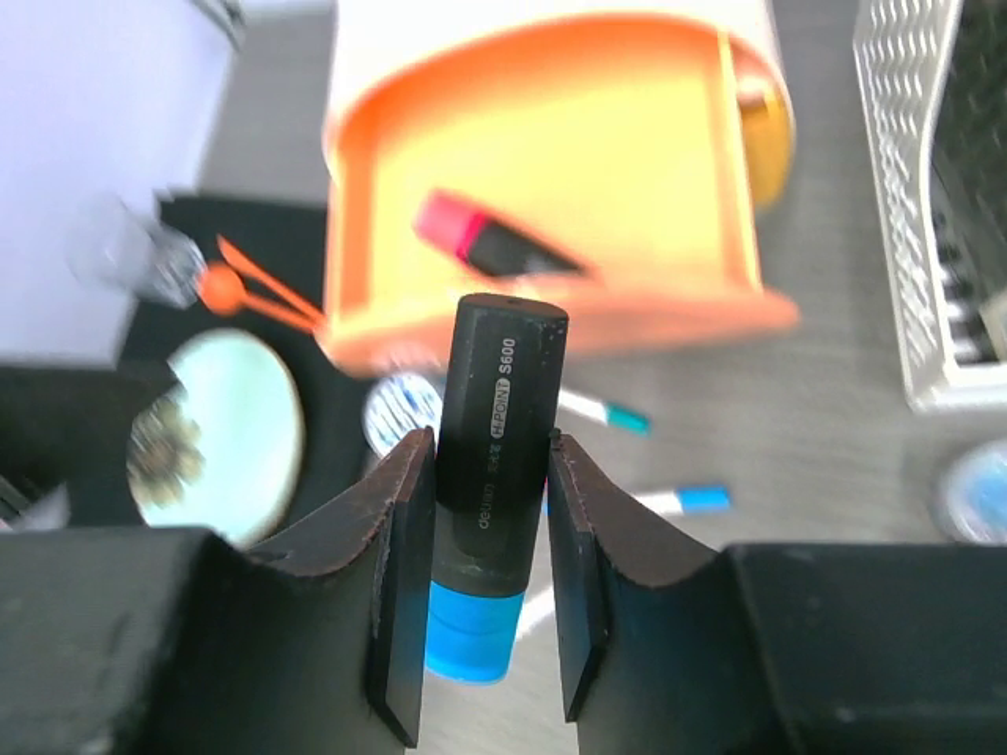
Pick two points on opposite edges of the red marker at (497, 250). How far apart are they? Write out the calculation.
Real size: about 2.3 cm
Edges: (485, 272), (510, 227)
Apparent size = sqrt((510 - 485)^2 + (272 - 227)^2) = 51 px
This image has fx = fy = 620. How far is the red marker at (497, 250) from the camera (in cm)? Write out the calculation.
Distance = focal length * real size / apparent size = 620 * 2.3 / 51 = 28.0 cm
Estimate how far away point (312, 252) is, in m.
0.57
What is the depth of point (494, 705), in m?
0.42
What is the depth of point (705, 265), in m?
0.25
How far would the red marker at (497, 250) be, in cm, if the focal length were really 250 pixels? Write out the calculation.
Distance = focal length * real size / apparent size = 250 * 2.3 / 51 = 11.3 cm
